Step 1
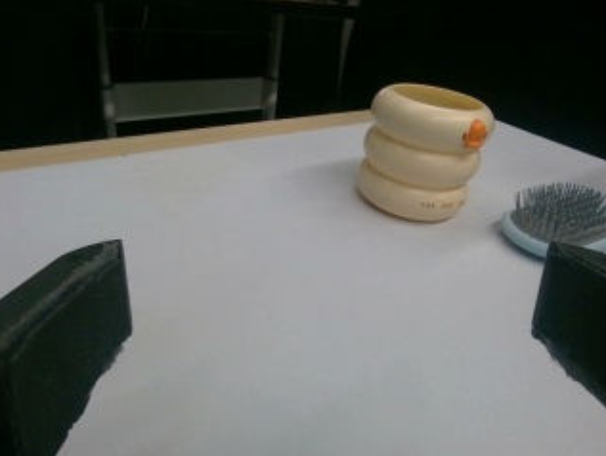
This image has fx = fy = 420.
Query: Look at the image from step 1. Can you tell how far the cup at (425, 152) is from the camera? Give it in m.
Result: 0.332 m
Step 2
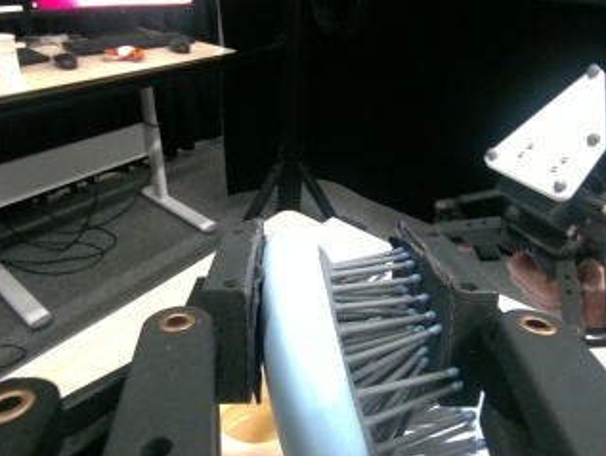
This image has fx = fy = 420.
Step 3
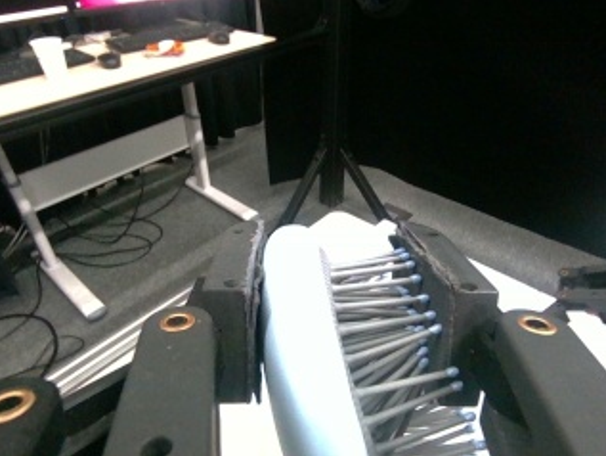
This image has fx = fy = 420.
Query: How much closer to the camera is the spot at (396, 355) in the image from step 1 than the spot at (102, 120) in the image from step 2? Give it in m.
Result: 1.439 m
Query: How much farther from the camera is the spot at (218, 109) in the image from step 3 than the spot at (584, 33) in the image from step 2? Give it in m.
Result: 1.204 m
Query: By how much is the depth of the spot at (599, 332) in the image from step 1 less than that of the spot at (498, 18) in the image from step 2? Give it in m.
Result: 1.107 m
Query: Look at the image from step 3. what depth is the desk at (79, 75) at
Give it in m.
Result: 1.109 m
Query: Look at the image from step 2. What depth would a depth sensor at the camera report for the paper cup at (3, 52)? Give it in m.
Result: 1.026 m
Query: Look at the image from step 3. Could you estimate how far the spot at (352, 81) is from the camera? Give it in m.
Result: 1.628 m
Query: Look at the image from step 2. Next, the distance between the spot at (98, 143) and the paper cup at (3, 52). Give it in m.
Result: 0.618 m
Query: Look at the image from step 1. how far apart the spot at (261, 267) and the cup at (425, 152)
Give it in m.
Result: 0.161 m
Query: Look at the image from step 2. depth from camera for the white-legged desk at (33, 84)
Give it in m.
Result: 0.990 m
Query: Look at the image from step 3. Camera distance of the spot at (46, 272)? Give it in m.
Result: 1.545 m
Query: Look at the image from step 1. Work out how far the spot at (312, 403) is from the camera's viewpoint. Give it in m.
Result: 0.198 m
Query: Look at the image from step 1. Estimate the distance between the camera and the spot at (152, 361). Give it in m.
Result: 0.203 m
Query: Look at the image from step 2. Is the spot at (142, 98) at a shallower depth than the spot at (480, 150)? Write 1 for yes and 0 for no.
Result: 0
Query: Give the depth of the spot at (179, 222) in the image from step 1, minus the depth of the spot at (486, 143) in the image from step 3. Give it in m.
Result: -1.141 m
